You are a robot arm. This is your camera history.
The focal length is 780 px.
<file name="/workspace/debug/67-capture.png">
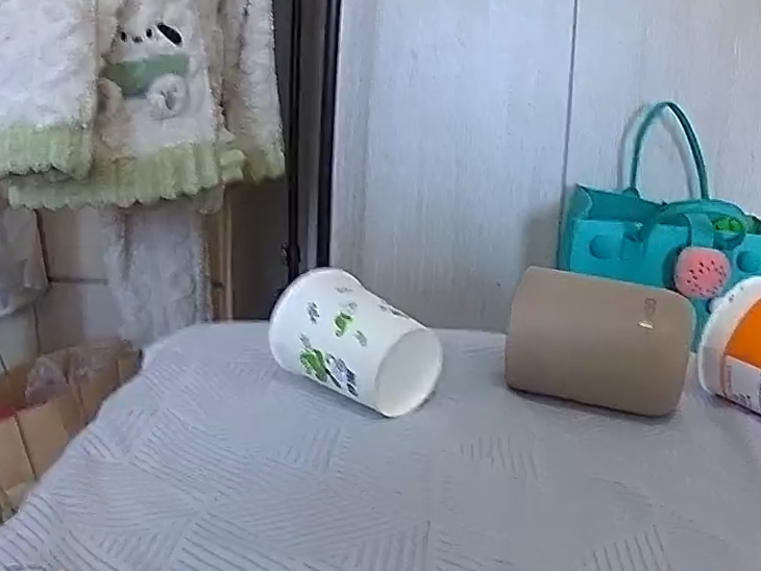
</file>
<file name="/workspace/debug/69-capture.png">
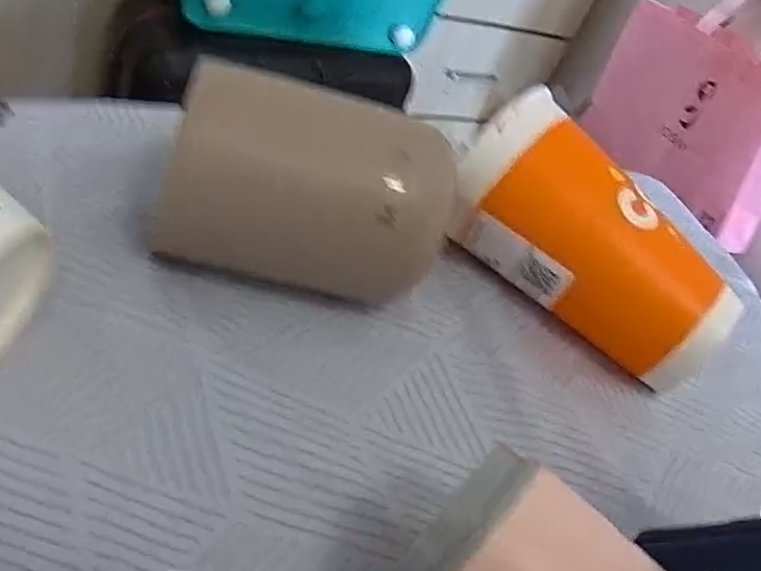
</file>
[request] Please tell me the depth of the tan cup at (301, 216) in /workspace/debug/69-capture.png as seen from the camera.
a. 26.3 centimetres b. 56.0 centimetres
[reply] a
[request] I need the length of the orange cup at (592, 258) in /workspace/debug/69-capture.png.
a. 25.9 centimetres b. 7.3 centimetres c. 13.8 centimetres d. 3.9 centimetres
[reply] c
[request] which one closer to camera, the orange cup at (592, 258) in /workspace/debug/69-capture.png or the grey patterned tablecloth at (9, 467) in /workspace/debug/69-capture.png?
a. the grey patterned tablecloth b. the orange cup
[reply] a
